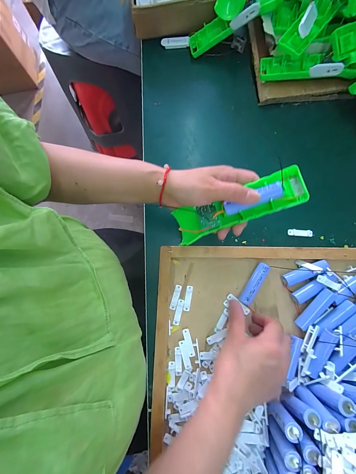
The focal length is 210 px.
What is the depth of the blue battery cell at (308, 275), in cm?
32.0
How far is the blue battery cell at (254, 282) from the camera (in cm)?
31.8
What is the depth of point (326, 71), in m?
0.357
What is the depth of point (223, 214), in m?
0.256
